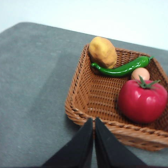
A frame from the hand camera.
What's the depth to the green chili pepper near column 123, row 68? Answer in a sentence.
Answer:
That's 15.5 inches.
What's the depth to the spot at pixel column 62, row 160? Answer in a sentence.
Answer:
That's 2.8 inches.
What's the depth to the glossy red tomato near column 143, row 101? Answer in a sentence.
Answer:
That's 9.6 inches.
What's the depth to the orange-yellow oval fruit near column 103, row 51? Answer in a sentence.
Answer:
That's 14.0 inches.
What's the depth to the brown wicker basket near column 84, row 92? Answer in a sentence.
Answer:
That's 11.7 inches.
What's the depth to the spot at pixel column 124, row 51? Answer in a sentence.
Answer:
That's 17.1 inches.
